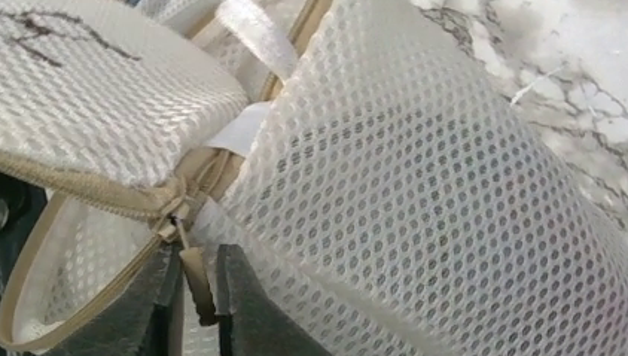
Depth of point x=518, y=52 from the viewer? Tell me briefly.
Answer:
Roughly 325 mm.
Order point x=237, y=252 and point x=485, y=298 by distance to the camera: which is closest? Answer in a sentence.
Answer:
Point x=237, y=252 is nearer.
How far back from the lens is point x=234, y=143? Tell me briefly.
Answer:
Close to 161 mm.
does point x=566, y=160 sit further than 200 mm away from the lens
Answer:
Yes.
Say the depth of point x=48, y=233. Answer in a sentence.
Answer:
Point x=48, y=233 sits about 219 mm away.
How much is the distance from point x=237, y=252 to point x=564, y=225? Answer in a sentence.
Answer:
I get 113 mm.
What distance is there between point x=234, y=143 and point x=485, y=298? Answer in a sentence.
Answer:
My estimate is 82 mm.
